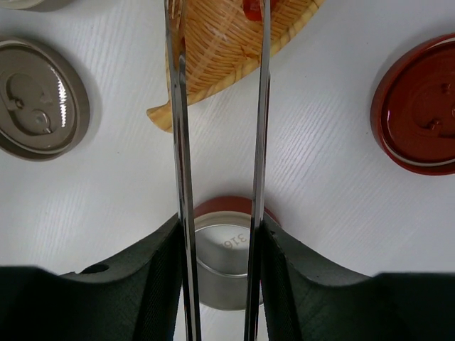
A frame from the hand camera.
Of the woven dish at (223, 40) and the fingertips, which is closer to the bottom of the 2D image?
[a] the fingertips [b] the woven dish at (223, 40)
a
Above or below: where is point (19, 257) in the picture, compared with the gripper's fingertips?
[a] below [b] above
a
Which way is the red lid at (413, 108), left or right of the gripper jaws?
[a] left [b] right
b
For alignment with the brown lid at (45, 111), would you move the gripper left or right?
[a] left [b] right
a
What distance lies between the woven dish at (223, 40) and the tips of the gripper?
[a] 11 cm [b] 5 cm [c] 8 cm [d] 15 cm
d
